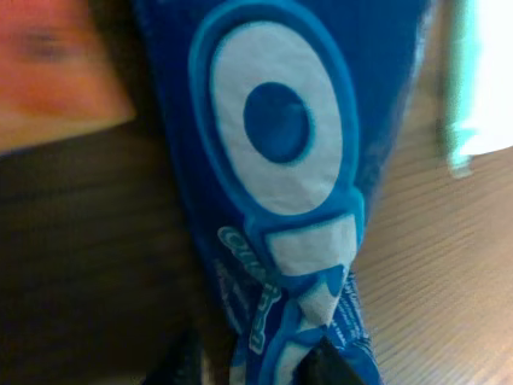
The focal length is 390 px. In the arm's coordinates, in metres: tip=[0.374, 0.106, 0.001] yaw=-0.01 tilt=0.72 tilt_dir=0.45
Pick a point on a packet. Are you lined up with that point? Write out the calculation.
Packet: pixel (284, 74)
Where the gripper would land, going straight down: (238, 359)
Gap right in the picture ≈ -0.004 m
Gap up in the picture ≈ 0.063 m
Picture right, in the arm's axes = (cos(yaw), sin(yaw)) = (cos(-0.01), sin(-0.01)) = (1.000, -0.010)
Picture up, in the arm's axes = (-sin(yaw), cos(yaw)) = (0.010, 1.000)
Move = gap right × picture right + gap up × picture up = -0.004 × (1.000, -0.010) + 0.063 × (0.010, 1.000) = (-0.003, 0.063) m
Target = tip + move = (0.374, 0.106) + (-0.003, 0.063) = (0.371, 0.169) m
Distance to move = √((-0.003)² + 0.063²) = 0.063 m
Lined up (within 0.02 m)? 0.063 ≥ 0.02, so no
